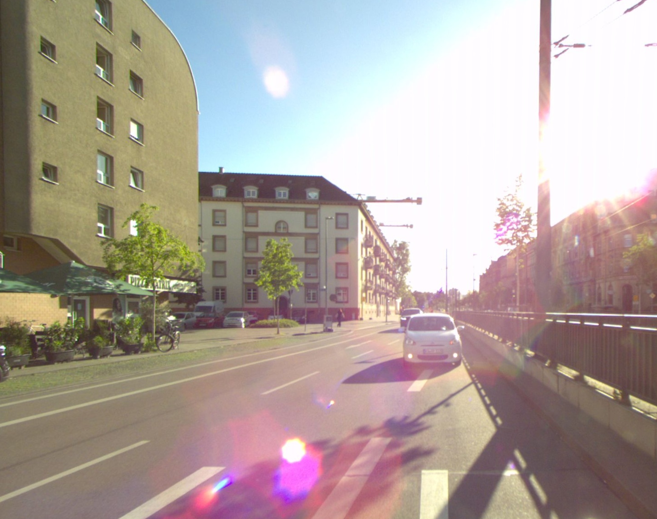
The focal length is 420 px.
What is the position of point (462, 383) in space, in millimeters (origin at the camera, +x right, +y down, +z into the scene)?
(2982, 2736, 8610)

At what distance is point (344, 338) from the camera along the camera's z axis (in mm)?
26180

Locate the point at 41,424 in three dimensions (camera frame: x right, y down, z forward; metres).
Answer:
(-4.73, 2.86, 8.00)

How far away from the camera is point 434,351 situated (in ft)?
37.1

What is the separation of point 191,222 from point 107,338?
17416mm

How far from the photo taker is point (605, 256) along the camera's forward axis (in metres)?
55.8

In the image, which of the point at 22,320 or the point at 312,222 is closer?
the point at 22,320

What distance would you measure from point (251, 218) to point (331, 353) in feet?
133

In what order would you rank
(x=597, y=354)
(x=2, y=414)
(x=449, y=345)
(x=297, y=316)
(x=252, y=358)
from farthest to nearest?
1. (x=297, y=316)
2. (x=252, y=358)
3. (x=449, y=345)
4. (x=2, y=414)
5. (x=597, y=354)

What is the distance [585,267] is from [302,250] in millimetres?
46453

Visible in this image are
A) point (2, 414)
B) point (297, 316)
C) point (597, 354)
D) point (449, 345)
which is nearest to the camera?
point (597, 354)

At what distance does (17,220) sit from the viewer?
67.9ft

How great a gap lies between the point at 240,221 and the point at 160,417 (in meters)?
49.6

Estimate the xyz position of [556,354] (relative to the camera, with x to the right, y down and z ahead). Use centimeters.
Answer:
(401, 163, 652)

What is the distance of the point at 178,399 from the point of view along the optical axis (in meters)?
9.26

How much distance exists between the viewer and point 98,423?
24.9ft

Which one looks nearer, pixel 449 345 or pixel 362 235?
pixel 449 345

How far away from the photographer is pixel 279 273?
1159 inches

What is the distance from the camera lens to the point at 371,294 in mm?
65372

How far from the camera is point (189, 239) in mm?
32454

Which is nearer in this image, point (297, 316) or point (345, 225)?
point (297, 316)

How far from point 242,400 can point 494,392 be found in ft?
16.6

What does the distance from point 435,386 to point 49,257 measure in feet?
69.4
